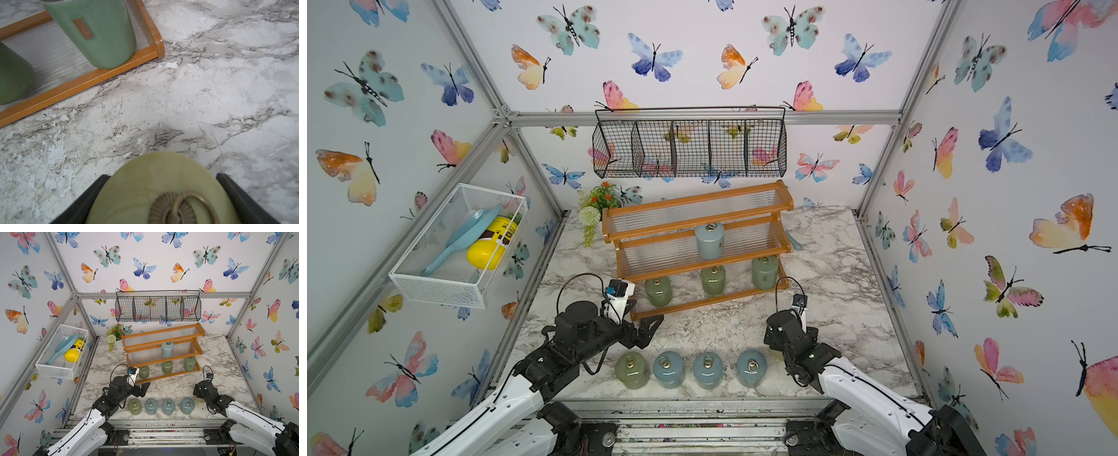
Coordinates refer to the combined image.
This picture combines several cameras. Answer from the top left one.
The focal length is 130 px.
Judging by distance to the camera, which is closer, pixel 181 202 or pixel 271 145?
pixel 181 202

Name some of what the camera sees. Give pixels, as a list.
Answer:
- pale yellow canister (155,174)

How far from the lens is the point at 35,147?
189mm

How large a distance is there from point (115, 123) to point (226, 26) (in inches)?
9.39

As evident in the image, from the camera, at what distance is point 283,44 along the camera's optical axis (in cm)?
17.8

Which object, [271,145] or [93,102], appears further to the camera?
[93,102]

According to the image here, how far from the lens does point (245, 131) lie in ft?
0.49

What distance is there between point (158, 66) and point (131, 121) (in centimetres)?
9.2

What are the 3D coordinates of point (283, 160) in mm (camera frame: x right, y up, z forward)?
(157, -53, 133)

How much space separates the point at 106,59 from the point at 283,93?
0.24 metres

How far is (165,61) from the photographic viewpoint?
0.657 feet

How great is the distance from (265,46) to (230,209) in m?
0.23

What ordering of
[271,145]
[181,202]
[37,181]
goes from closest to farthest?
[181,202] → [271,145] → [37,181]

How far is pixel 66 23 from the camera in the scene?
0.13 meters

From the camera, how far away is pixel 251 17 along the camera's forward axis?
0.20m

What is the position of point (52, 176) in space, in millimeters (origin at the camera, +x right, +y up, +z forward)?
(-124, -76, 173)

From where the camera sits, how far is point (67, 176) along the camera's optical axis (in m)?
0.17

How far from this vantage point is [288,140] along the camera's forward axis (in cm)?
13.8
